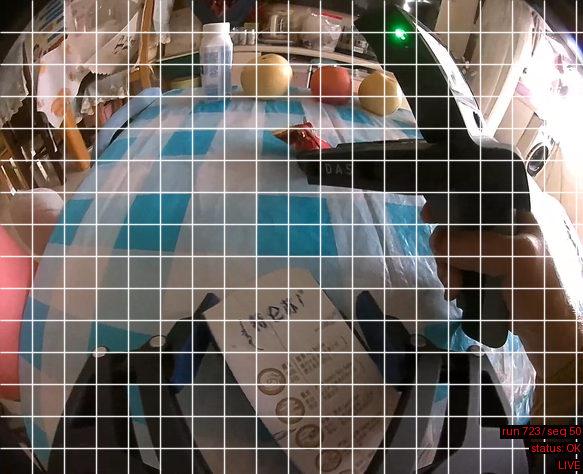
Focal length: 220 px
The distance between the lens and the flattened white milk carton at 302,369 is 81 millimeters.
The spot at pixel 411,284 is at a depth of 140 millimeters.
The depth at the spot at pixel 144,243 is 135 millimeters.
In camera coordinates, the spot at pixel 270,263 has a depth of 139 millimeters.
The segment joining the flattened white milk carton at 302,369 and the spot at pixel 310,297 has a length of 33 millimeters.
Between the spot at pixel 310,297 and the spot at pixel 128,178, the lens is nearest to the spot at pixel 310,297.
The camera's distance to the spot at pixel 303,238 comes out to 153 millimeters.
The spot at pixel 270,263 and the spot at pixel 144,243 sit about 92 millimeters from each other.
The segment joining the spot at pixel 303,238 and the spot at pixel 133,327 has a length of 126 millimeters.
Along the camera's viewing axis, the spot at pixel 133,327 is 101 millimeters out.
